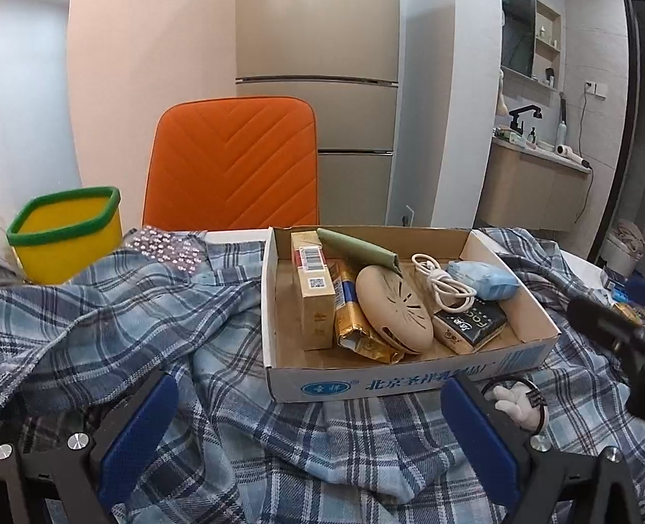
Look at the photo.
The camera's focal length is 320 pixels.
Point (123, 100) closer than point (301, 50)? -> no
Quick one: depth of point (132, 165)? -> approx. 51.5 inches
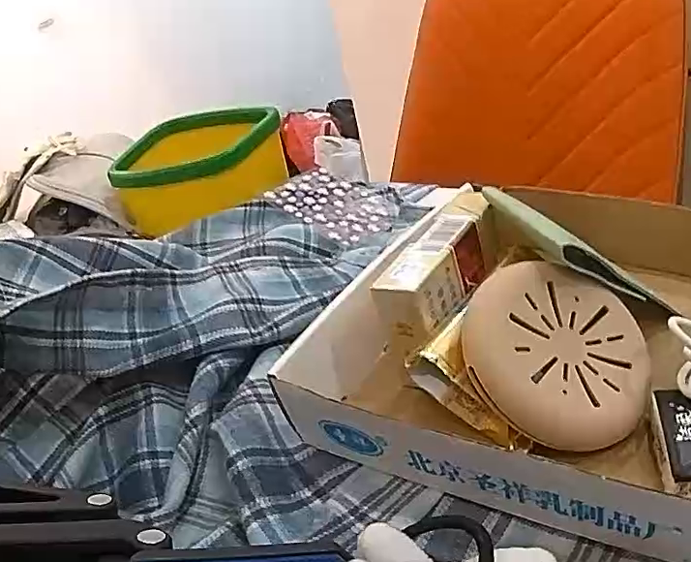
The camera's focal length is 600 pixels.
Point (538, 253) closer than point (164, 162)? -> yes
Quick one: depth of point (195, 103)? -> approx. 113.4 inches
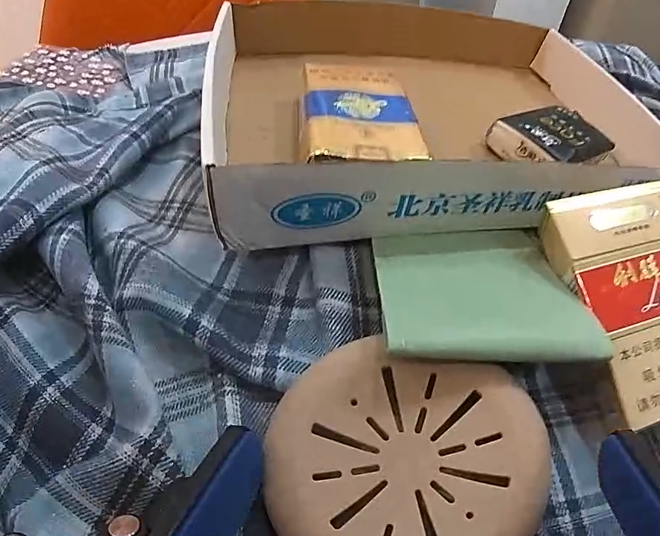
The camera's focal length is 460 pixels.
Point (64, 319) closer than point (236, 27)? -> yes
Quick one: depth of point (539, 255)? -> approx. 6.4 inches
